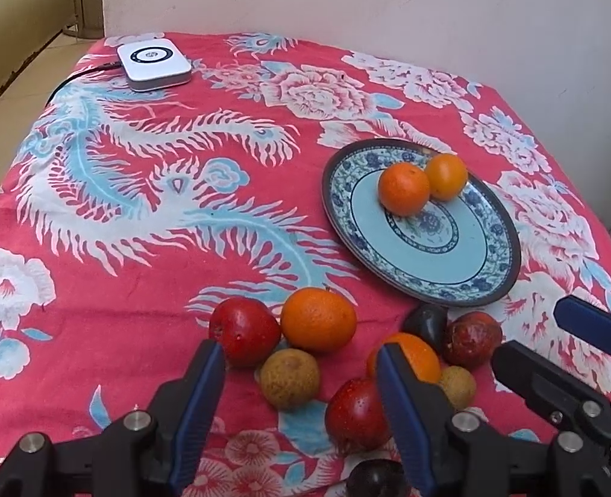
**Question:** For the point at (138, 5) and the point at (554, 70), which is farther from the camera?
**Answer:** The point at (554, 70).

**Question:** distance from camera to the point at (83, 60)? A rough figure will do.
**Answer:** 31 cm.

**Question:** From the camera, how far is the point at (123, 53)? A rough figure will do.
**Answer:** 30 cm.

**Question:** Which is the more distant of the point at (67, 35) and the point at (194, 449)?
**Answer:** The point at (67, 35).

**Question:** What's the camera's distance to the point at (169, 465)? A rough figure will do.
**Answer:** 6 cm.

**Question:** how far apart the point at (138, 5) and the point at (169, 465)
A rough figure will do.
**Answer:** 45 cm.

